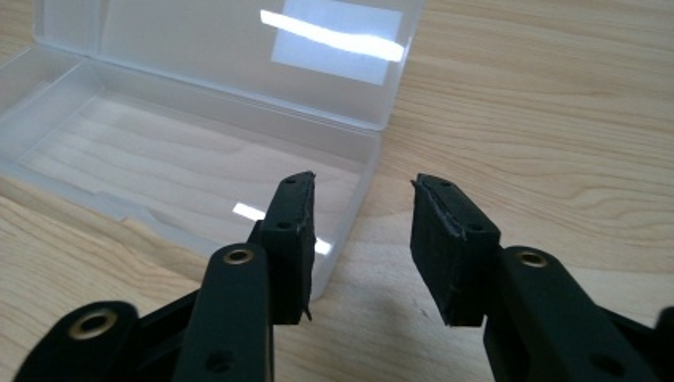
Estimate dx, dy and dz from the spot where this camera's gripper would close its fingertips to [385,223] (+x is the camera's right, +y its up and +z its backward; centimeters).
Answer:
(1.2, -0.7, -3.3)

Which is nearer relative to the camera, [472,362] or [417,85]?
[472,362]

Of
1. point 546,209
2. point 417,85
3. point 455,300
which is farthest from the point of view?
point 417,85

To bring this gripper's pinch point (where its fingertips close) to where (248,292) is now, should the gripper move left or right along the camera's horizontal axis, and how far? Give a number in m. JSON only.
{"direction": "left", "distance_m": 0.024}

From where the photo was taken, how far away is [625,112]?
0.177 metres

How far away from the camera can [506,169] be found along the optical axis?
159mm

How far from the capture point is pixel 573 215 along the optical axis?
145mm

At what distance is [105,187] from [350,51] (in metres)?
0.129

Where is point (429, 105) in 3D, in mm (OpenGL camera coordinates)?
(50, 45, -185)

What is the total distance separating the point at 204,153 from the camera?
6.69 inches

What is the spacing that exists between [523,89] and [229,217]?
0.553 ft

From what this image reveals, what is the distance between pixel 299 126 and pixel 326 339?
0.095 metres

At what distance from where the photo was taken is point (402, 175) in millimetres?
159

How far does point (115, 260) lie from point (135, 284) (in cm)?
1.6

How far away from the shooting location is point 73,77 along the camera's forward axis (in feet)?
0.620

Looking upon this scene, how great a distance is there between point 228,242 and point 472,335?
9.9cm

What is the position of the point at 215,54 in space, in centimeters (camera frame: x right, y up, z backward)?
(-6.0, 6.7, -17.0)

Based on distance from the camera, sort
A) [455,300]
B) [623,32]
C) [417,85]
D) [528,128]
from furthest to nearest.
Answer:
[623,32]
[417,85]
[528,128]
[455,300]

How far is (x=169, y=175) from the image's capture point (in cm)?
16.3

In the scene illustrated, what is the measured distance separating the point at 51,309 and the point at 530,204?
0.641ft

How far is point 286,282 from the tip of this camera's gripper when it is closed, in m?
0.043

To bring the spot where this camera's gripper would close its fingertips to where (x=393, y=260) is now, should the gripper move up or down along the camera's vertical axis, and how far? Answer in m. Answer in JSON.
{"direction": "down", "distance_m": 0.021}

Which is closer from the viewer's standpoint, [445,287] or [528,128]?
[445,287]

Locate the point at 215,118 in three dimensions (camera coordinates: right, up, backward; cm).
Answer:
(-6.4, 3.8, -18.3)

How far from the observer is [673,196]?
14.8 cm

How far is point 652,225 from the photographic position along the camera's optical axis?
0.141m

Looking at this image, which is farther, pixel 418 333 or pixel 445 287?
pixel 418 333
